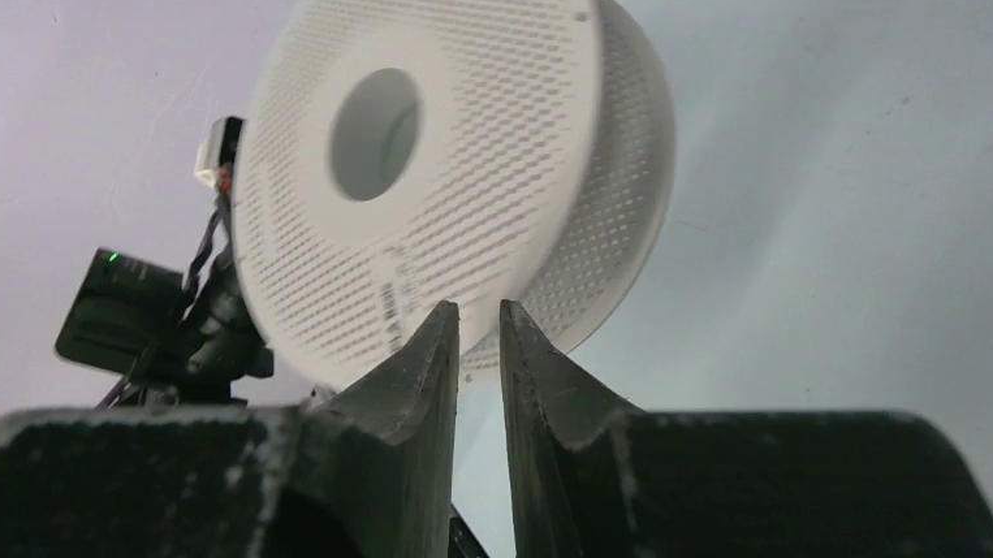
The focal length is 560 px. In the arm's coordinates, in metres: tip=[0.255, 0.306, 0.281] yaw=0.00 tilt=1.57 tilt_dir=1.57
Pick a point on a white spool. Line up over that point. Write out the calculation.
White spool: pixel (447, 180)
Going straight down, the gripper lands at: (860, 500)
Error right in the image ≈ -0.011 m
Error up in the image ≈ 0.056 m
Image right, in the arm's axes = (cos(yaw), sin(yaw)) = (cos(0.00), sin(0.00)) = (1.000, 0.000)
Image up, in the arm's axes = (-sin(yaw), cos(yaw)) = (0.000, 1.000)
Move = error right × image right + error up × image up = -0.011 × (1.000, 0.000) + 0.056 × (0.000, 1.000) = (-0.011, 0.056) m
Target = tip + move = (0.255, 0.306) + (-0.011, 0.056) = (0.244, 0.362) m
Length of the move = √((-0.011)² + 0.056²) = 0.057 m
Lined up to begin with (within 0.02 m)? 0.057 ≥ 0.02, so no
